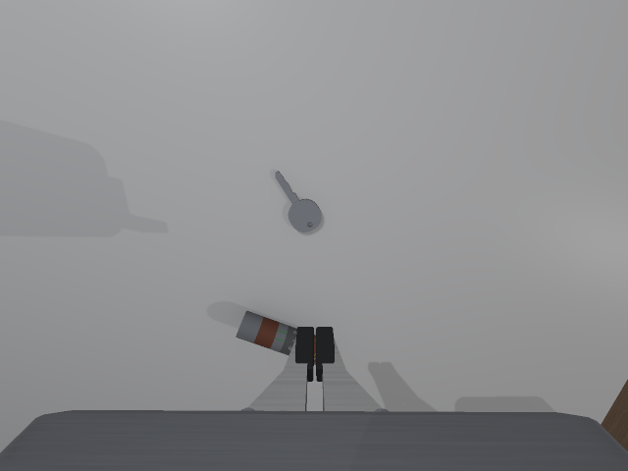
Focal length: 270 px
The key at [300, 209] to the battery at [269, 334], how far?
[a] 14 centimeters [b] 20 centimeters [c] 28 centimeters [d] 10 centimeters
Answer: d
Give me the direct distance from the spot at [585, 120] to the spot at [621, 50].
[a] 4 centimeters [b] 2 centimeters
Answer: a
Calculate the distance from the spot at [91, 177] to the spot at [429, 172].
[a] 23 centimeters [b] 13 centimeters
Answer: a
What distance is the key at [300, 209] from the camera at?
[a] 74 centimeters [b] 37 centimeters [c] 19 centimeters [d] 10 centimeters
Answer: c
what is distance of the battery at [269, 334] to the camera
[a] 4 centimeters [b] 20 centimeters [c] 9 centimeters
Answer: b
